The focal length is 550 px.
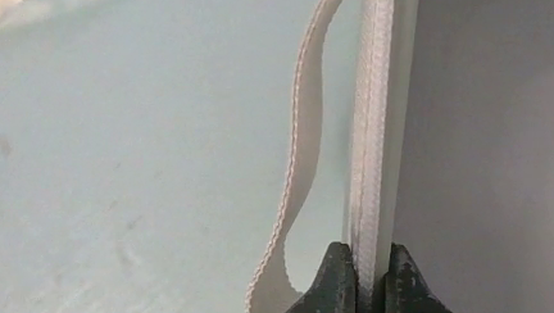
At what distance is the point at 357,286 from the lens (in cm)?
10.8

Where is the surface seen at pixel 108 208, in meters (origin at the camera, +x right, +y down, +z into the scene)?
(-0.058, 0.019, 0.207)

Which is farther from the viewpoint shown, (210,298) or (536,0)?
(210,298)

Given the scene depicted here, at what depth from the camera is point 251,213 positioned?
19.9 cm

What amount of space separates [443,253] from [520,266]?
0.030m

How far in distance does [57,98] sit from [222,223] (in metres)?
0.067

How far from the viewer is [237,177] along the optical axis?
0.196 meters

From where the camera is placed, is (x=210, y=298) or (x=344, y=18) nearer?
(x=344, y=18)

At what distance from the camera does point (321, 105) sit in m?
0.182

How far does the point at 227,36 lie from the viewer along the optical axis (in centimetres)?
18.0

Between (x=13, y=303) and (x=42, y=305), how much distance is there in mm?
11

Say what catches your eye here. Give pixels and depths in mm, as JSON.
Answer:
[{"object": "loose white strap", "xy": [302, 137], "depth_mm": 183}]

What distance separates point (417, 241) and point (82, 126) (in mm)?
120

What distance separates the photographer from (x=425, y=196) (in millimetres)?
184

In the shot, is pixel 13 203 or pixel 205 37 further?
pixel 13 203

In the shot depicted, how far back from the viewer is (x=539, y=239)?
0.186m

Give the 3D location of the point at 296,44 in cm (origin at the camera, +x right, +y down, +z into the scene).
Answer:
(0.7, -3.5, 17.8)

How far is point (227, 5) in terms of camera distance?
17.7 centimetres
